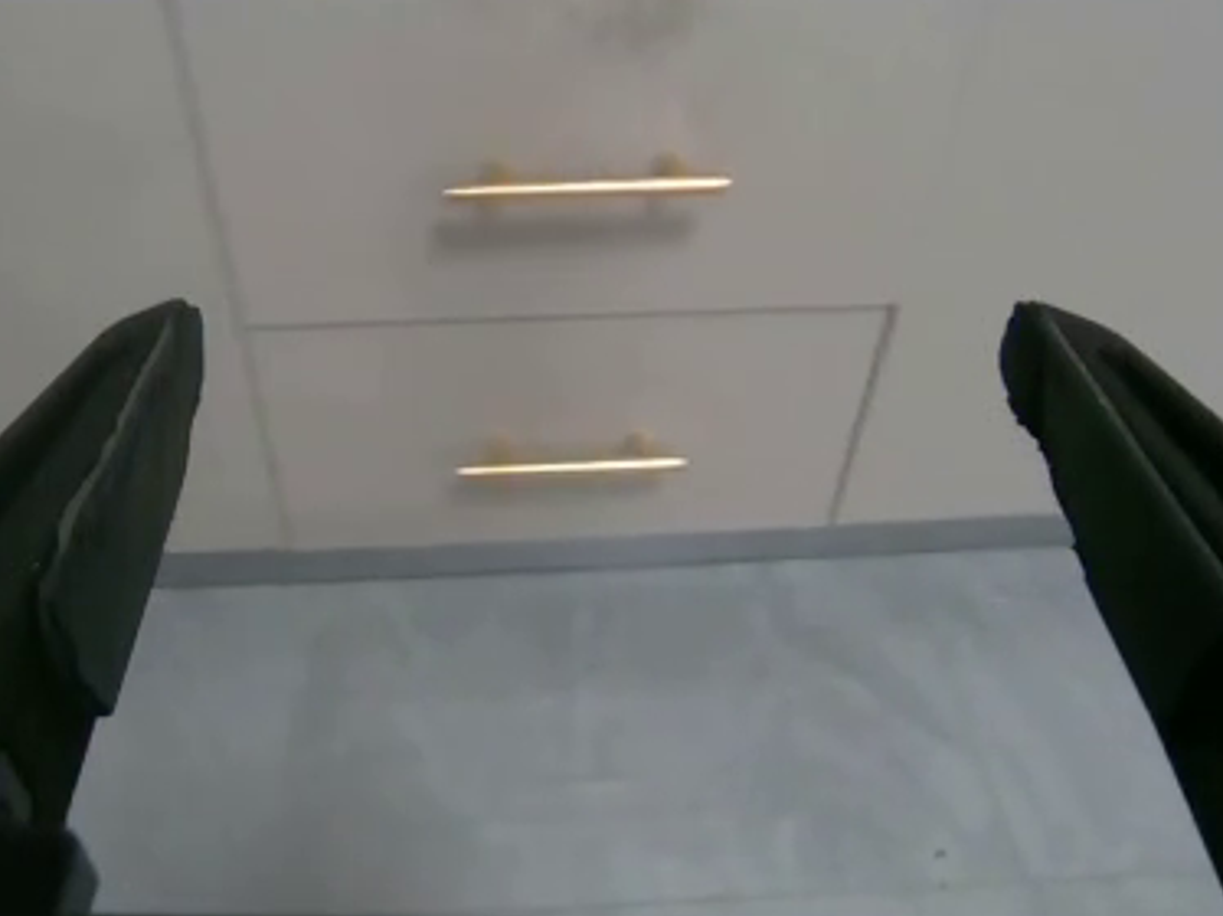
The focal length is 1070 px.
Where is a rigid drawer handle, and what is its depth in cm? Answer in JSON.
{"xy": [671, 181], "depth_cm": 55.1}
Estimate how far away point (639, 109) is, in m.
0.529
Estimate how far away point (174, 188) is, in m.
0.536
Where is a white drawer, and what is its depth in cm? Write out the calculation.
Location: (387, 76)
Opposite edges: (207, 147), (946, 130)
Size in pixels = √((946 - 207)² + (147 - 130)²) = 739 px
Actual size ≈ 37.5 cm
Distance = focal length × actual size / size in pixels = 1070 × 37.5 / 739 = 54.3 cm
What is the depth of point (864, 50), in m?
0.519
